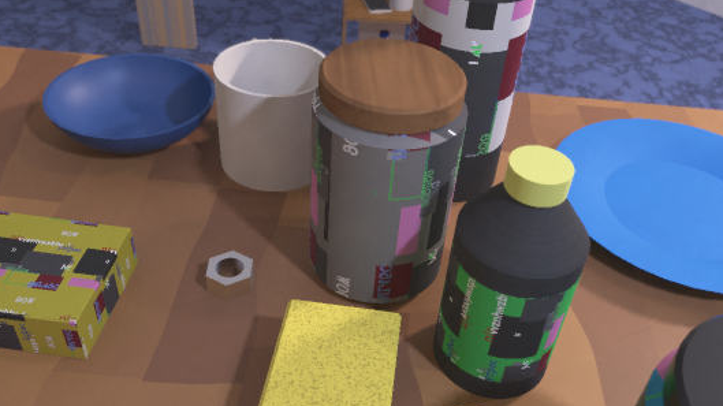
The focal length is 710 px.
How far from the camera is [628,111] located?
2.035 ft

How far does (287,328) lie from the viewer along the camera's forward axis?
356 millimetres

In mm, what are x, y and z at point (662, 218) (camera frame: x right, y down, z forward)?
(218, 11, 499)

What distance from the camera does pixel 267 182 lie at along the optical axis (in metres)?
0.497

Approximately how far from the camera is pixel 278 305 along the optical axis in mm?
420

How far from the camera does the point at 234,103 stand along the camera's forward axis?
18.31 inches

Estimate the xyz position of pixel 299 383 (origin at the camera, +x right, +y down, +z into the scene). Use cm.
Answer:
(-2.9, 8.5, 33.1)

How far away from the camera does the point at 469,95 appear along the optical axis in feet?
1.472

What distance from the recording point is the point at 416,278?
413 millimetres

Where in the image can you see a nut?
[228,267]

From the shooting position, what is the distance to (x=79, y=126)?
0.535 m

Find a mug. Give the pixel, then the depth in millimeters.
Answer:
[267, 122], 466 millimeters

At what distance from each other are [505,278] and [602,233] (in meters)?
0.175
